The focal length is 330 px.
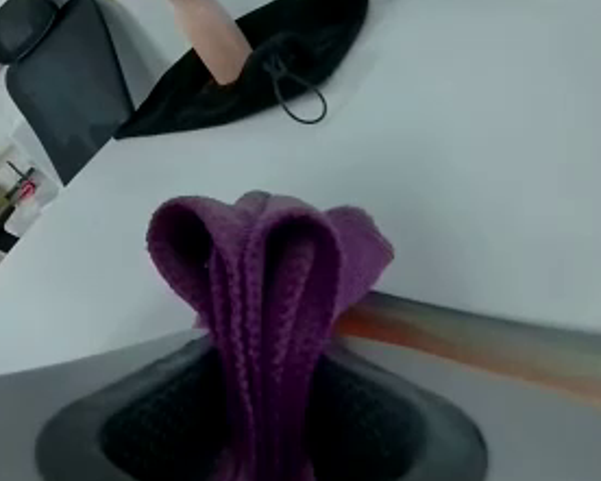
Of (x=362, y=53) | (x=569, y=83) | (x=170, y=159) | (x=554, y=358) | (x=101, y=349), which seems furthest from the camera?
(x=170, y=159)

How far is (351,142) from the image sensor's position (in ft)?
0.65

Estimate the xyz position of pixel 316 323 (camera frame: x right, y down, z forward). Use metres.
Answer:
(0.005, 0.024, 0.099)

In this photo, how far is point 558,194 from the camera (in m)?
0.12

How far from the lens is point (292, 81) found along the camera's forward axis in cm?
22.5

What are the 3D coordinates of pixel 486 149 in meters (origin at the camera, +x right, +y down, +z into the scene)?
(0.095, -0.042, 0.151)

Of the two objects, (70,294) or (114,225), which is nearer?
(70,294)

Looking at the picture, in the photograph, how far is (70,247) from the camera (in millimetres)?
291

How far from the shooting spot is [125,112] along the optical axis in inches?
25.71

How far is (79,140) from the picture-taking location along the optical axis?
755mm

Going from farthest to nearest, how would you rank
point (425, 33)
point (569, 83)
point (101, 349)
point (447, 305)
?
point (425, 33) → point (101, 349) → point (569, 83) → point (447, 305)

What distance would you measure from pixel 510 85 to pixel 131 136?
1.402 feet

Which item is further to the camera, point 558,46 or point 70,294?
point 70,294

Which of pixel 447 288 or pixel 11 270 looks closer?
pixel 447 288

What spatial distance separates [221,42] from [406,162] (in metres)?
0.27

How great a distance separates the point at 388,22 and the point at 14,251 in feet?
1.79

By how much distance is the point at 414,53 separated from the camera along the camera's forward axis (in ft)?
0.74

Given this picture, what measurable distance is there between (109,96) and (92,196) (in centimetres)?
44.8

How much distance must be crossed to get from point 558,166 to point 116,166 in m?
0.42

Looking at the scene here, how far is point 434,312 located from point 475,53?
188 mm

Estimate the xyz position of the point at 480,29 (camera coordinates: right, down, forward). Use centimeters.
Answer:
(14.5, -15.7, 20.6)

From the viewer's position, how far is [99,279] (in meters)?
0.23

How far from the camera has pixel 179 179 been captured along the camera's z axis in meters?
0.27
